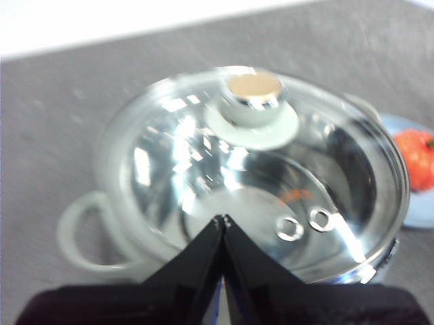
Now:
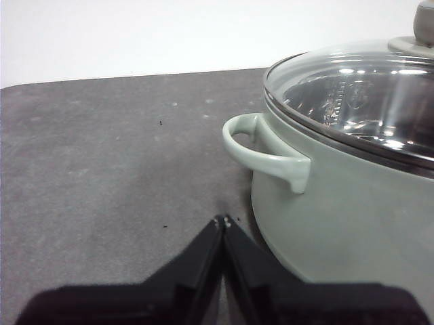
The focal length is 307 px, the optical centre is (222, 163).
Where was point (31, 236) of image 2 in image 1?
out of view
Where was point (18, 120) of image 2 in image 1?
out of view
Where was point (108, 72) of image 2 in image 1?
out of view
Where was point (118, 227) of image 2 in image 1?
out of view
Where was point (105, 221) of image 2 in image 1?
out of view
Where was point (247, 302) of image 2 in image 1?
on the gripper
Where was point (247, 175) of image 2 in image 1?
hidden
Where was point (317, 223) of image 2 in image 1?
hidden
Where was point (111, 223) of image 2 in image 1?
out of view
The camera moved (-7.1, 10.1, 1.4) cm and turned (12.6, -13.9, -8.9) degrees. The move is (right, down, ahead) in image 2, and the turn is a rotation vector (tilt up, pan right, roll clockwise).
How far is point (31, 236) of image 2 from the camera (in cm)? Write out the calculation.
Match in image 1: out of view, so can't triangulate
Estimated depth ≈ 29.4 cm
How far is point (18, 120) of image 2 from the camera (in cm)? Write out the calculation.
Match in image 1: out of view, so can't triangulate
Estimated depth ≈ 52.2 cm
